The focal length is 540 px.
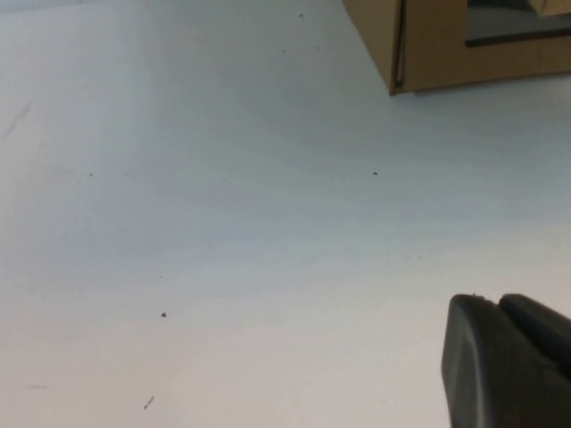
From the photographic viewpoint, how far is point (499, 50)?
409 millimetres

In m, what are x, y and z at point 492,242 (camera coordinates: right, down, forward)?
(0.120, 0.013, 0.313)

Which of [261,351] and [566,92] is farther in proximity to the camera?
[566,92]

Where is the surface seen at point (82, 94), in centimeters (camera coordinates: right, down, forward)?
(-17.5, -11.0, 48.2)

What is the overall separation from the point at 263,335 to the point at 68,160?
220 mm

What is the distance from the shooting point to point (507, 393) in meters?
0.073

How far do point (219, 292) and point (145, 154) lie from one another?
0.149m

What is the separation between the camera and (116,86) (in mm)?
486

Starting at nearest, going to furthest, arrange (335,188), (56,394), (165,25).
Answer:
(56,394) → (335,188) → (165,25)

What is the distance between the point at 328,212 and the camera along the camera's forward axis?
0.339 m

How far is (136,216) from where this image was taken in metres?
0.354

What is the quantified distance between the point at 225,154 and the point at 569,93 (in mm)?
264

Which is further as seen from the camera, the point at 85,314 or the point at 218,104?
the point at 218,104

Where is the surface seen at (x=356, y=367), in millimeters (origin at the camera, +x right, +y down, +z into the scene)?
(37, 73, 268)

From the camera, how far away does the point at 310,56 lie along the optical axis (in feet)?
1.622

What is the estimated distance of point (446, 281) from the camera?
29.7 centimetres

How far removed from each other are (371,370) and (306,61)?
310 millimetres

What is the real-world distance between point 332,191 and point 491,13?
0.650ft

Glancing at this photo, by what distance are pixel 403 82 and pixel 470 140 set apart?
0.236 feet

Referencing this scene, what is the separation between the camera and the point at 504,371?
0.077 meters

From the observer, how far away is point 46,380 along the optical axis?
0.912 ft

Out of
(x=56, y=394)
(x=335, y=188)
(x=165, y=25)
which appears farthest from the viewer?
(x=165, y=25)

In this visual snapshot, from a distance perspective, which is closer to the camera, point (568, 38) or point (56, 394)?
point (56, 394)
